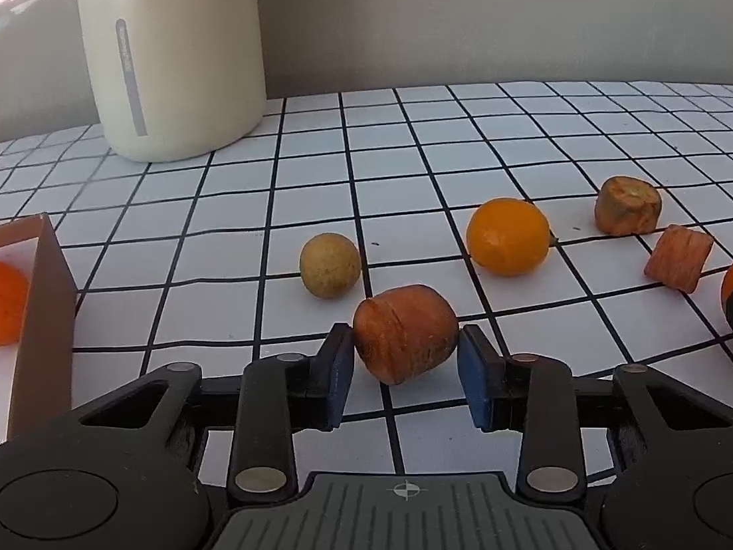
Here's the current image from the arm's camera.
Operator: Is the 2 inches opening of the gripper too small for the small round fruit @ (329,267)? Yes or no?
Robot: no
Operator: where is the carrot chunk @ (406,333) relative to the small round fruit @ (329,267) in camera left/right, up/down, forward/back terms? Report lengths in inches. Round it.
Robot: right: 1 inch, then down: 1 inch, then back: 2 inches
